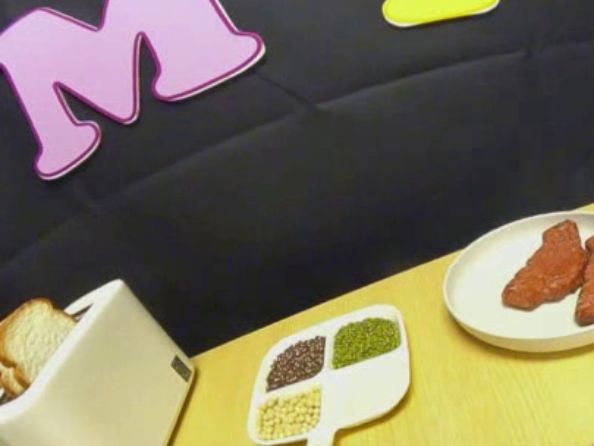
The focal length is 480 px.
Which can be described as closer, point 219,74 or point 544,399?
point 544,399

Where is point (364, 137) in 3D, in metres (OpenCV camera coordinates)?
(0.083, -0.131, 0.617)

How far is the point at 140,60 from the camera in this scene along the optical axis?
58.8cm

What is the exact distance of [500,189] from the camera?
0.63 metres

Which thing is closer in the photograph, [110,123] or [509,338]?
[509,338]

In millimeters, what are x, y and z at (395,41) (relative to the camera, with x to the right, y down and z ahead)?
(108, -279, 576)

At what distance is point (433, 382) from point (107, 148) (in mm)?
547

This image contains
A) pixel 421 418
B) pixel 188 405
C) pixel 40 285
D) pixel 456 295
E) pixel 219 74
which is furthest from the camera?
pixel 40 285

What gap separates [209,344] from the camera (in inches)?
27.89

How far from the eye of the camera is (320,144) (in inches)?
24.47

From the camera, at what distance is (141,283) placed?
2.236 ft

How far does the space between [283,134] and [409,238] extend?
0.802ft

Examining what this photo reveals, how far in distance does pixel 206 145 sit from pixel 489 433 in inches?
20.46

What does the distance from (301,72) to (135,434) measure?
51.2 cm

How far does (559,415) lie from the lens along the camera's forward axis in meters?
0.25

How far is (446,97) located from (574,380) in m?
0.46

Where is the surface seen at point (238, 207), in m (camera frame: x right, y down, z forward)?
(-0.081, -0.026, 0.648)

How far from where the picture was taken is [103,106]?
0.61 metres

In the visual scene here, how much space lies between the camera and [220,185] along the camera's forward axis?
2.098 ft

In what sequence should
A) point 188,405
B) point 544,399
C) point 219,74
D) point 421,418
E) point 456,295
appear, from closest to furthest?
point 544,399 → point 421,418 → point 456,295 → point 188,405 → point 219,74

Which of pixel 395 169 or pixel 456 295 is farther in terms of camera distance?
pixel 395 169

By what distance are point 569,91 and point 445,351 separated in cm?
48.8

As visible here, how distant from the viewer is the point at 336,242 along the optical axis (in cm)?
66.1
